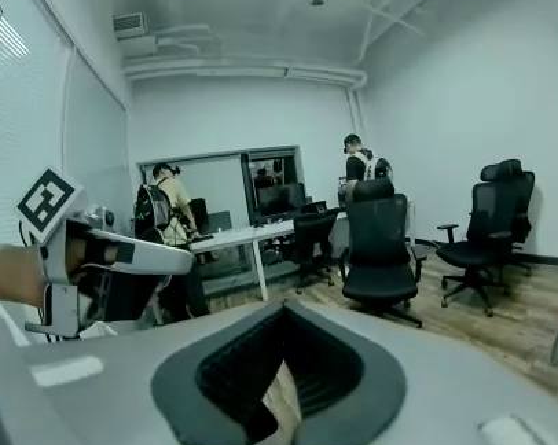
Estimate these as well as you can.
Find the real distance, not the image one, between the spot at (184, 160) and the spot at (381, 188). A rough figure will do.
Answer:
2.3 m.
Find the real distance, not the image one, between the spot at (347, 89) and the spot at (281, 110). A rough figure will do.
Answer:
1.4 m.
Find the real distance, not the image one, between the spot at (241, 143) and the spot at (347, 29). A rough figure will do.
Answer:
2.5 m.
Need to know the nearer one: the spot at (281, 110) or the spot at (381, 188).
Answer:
The spot at (381, 188).
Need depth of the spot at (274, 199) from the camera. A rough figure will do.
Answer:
2.6 m.
